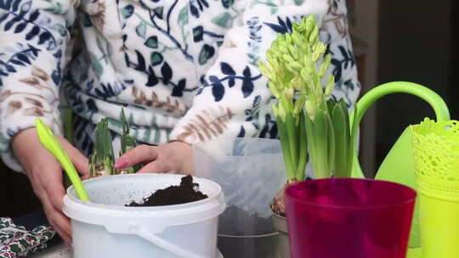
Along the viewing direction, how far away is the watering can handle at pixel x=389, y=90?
45.1 in.
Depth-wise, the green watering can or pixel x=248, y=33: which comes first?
The green watering can.
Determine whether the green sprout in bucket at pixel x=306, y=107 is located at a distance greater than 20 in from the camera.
Yes.
